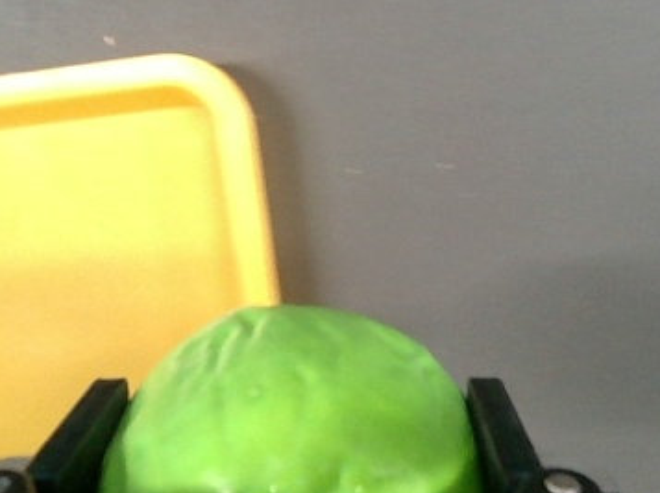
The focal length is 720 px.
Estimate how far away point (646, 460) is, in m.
0.34
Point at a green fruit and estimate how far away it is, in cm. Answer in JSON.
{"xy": [291, 464], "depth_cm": 11.1}
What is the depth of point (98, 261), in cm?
35.8
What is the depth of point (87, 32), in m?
0.35
